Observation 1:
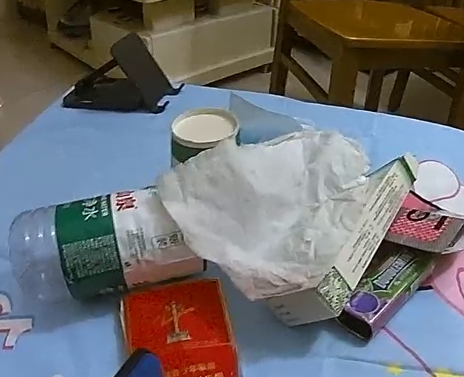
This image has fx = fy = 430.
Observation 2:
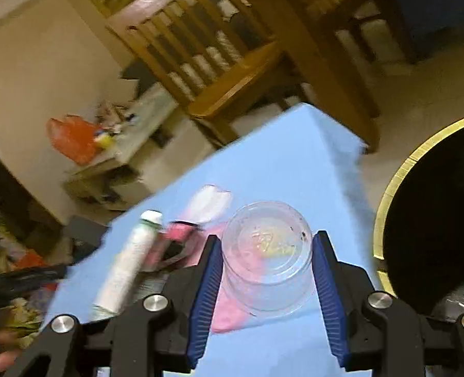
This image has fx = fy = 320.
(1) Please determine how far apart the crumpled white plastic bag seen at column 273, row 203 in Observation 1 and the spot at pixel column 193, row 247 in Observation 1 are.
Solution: 0.057 metres
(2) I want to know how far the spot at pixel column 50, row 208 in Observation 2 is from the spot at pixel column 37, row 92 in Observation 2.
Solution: 1.301 metres
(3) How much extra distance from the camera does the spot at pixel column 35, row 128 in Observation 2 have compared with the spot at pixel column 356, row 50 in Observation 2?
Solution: 1.365 metres
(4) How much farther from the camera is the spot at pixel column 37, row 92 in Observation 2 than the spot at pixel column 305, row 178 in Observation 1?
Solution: 2.708 metres
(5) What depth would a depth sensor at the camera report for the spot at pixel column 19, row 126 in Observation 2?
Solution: 2.860 metres
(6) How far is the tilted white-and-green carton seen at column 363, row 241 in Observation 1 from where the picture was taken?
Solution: 0.244 metres
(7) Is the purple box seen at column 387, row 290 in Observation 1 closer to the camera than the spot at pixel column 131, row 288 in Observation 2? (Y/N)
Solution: Y
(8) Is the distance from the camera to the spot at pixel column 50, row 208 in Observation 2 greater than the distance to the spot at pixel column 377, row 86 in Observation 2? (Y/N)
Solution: Y
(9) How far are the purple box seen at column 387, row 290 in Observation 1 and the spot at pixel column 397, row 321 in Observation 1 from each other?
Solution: 0.022 metres
